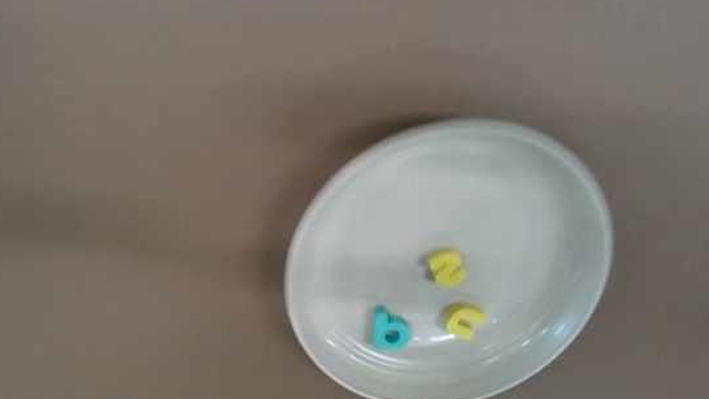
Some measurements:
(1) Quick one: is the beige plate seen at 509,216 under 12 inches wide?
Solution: yes
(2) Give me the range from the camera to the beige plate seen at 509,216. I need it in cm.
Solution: about 31 centimeters
